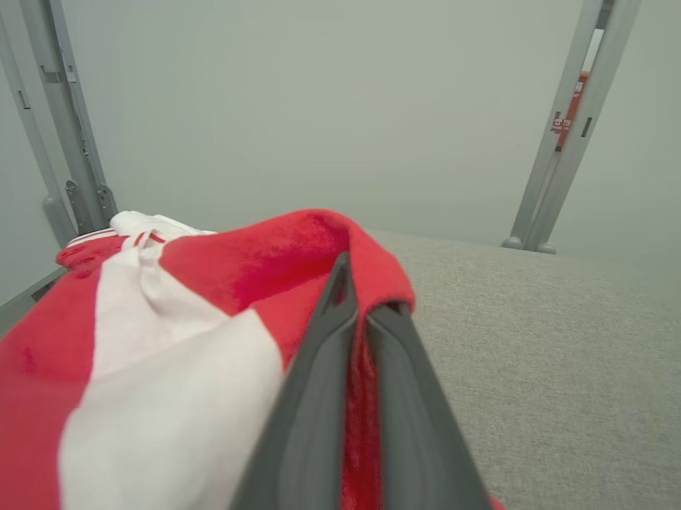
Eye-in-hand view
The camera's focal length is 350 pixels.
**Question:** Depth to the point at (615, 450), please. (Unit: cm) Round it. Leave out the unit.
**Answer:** 21

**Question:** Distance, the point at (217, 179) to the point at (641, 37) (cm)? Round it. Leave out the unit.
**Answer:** 83

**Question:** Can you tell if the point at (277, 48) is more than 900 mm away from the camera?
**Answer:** no

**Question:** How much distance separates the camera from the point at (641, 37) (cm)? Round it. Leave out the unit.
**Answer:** 50

